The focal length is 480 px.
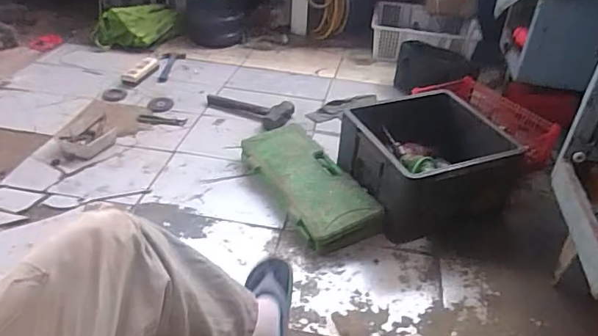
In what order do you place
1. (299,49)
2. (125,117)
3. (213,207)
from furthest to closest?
(299,49) → (125,117) → (213,207)

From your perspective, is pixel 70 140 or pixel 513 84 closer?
pixel 70 140

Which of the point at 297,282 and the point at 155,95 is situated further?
the point at 155,95

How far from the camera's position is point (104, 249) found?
52.3 centimetres

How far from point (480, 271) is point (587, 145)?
391 millimetres

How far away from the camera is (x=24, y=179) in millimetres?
1364

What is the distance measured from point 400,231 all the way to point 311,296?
1.028 feet

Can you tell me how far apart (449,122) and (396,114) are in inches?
6.07

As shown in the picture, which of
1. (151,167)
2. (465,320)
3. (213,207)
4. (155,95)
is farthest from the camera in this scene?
(155,95)

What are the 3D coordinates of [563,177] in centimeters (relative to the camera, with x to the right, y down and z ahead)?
(62.0, 2.4, 111.0)

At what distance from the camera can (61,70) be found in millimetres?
1955

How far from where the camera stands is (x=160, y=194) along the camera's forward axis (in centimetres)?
133.8

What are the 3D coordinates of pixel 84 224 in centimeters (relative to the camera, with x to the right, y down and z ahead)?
(-23.3, 6.2, 52.6)

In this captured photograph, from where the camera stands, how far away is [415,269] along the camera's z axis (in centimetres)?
116.8

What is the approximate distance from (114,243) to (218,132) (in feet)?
3.76

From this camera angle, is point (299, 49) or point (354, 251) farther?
point (299, 49)

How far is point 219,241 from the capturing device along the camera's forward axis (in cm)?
121.2

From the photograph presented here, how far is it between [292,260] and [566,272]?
25.62 inches

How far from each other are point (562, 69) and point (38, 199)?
1.68 meters

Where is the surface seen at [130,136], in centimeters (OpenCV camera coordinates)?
(-55.3, -10.1, 159.6)

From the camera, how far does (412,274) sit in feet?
3.79

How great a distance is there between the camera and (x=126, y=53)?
211.2cm

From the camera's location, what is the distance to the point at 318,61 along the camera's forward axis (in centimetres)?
225.4
